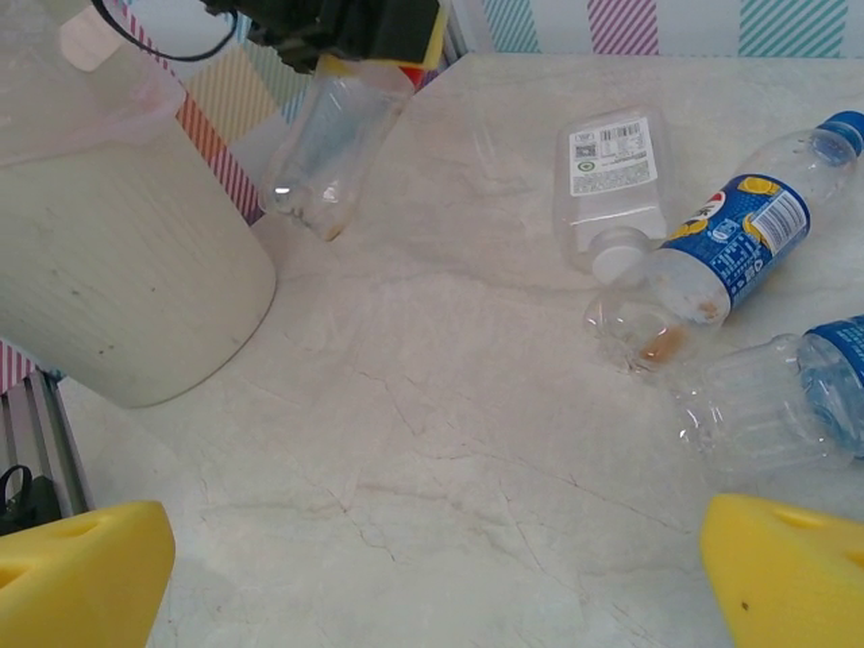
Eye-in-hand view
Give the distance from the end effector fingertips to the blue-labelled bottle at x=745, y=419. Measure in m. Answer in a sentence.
The blue-labelled bottle at x=745, y=419 lies roughly 0.213 meters from the fingertips.
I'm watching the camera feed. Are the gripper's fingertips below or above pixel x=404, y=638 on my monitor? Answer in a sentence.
In the photo, the gripper's fingertips are above pixel x=404, y=638.
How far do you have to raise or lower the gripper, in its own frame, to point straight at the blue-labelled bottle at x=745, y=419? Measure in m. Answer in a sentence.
For the arm to point straight at the blue-labelled bottle at x=745, y=419, its up/down shift in the gripper frame is 0.075 meters down.
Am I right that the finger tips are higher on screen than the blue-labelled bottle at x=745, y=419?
No.
